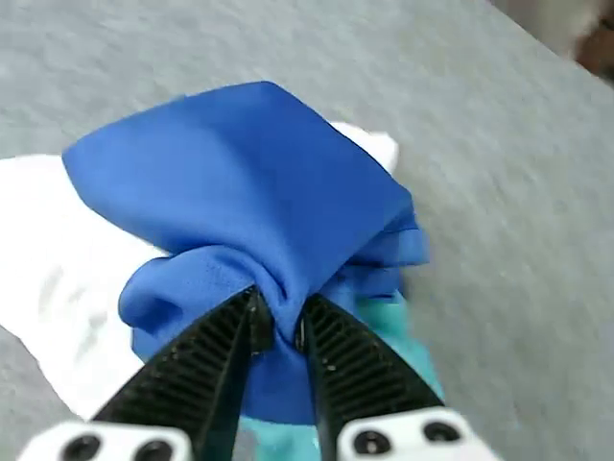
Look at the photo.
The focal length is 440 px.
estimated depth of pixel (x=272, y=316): 5.0 inches.
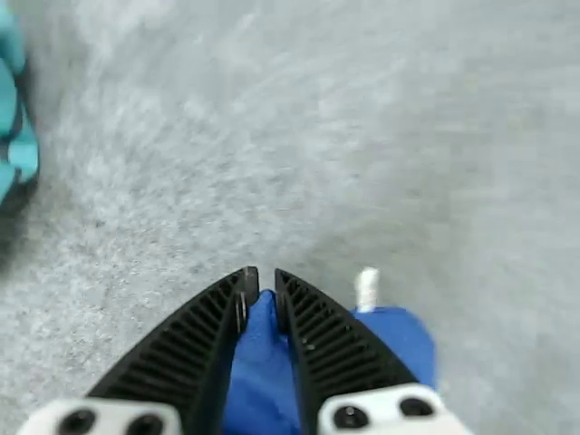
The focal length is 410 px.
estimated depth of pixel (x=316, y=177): 8.6 inches.
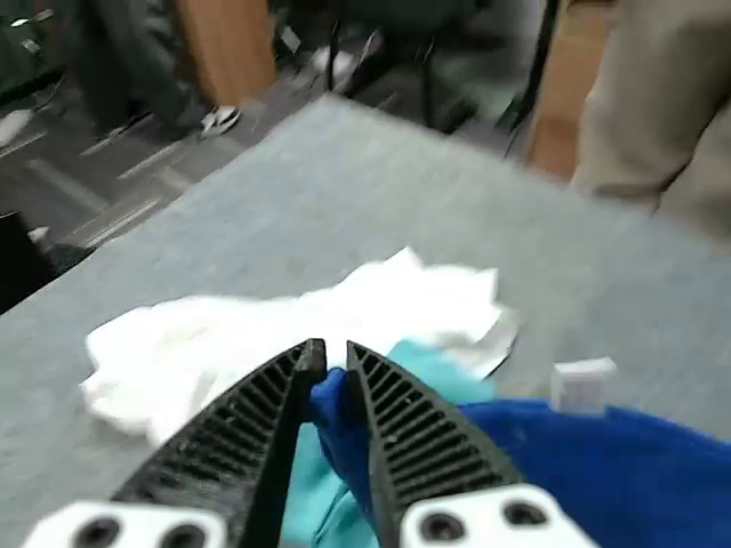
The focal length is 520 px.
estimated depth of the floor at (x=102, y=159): 74.7 inches.
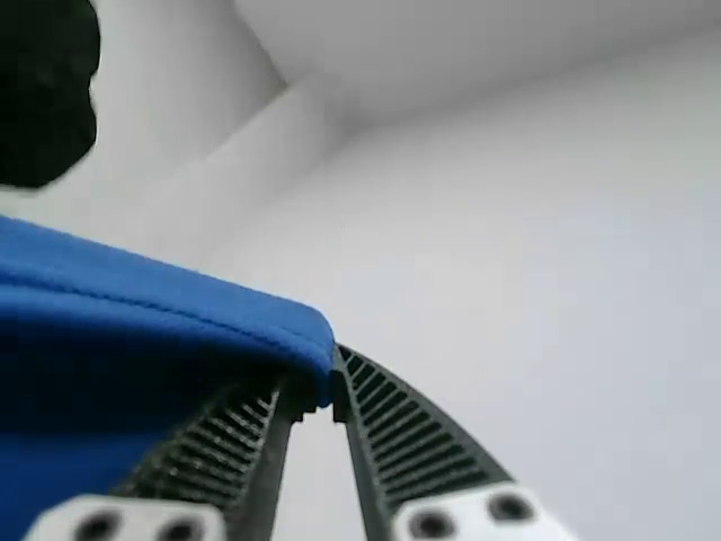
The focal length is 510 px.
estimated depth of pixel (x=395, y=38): 35.6 inches.
